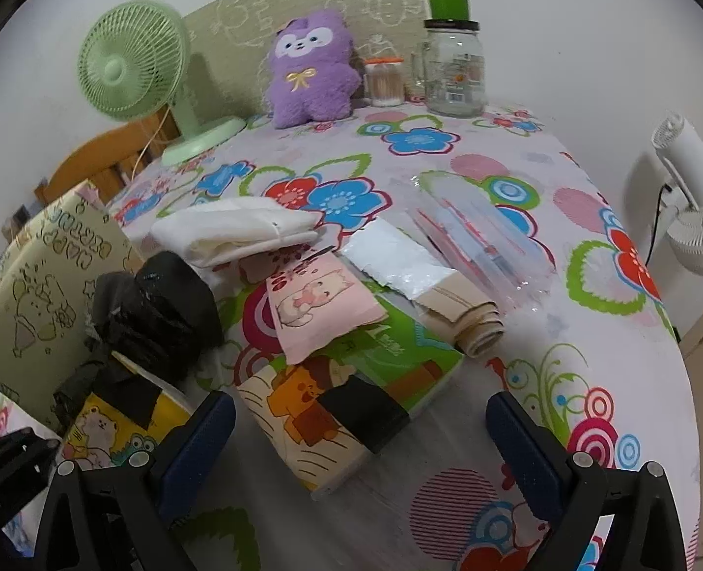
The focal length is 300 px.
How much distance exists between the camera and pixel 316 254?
0.596 feet

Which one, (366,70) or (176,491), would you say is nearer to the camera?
(176,491)

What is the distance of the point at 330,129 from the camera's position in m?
0.353

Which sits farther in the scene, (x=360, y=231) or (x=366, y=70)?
(x=366, y=70)

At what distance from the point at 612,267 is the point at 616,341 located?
60 mm

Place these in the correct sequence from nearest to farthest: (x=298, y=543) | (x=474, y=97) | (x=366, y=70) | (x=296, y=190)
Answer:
(x=298, y=543) < (x=296, y=190) < (x=474, y=97) < (x=366, y=70)

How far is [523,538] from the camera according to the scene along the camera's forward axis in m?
0.066

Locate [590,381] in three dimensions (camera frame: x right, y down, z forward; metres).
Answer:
(0.109, 0.041, 0.101)

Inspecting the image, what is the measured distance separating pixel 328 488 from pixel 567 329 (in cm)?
13.0

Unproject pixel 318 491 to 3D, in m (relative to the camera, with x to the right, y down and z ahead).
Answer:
(-0.011, 0.065, 0.080)

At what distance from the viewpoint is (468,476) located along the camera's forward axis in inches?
3.50

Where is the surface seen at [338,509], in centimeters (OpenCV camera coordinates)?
(-0.5, 8.2, 8.9)

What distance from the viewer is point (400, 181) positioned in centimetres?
23.2

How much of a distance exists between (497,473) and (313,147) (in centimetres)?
33.7

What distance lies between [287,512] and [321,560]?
0.077 ft

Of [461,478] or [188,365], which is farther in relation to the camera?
[188,365]

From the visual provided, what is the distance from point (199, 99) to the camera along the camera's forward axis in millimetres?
503

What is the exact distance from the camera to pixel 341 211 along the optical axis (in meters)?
0.213

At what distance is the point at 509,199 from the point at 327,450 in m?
0.205

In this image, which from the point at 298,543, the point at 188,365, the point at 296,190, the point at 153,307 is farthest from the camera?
the point at 296,190

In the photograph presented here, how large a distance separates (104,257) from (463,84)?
1.358 feet

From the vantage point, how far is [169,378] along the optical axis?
0.421ft

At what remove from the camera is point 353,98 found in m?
0.452
